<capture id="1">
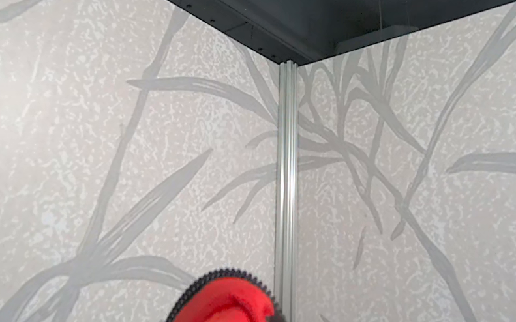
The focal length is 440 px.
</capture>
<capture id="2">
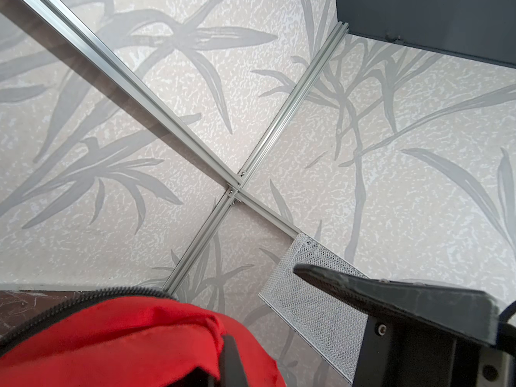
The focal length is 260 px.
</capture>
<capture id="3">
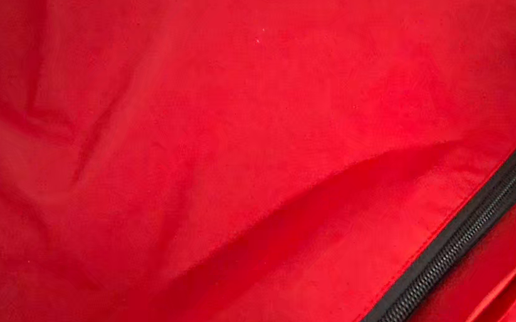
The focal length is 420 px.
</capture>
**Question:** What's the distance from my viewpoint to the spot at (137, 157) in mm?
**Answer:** ~172 millimeters

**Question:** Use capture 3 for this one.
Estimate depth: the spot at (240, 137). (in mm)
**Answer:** ~179 millimeters

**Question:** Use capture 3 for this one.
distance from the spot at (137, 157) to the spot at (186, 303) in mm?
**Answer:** ~54 millimeters

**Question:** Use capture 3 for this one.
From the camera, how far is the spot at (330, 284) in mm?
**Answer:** ~161 millimeters

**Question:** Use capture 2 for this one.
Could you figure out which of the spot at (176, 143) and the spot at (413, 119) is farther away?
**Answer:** the spot at (413, 119)

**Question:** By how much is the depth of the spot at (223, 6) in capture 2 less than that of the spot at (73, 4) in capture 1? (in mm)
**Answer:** 111 millimeters

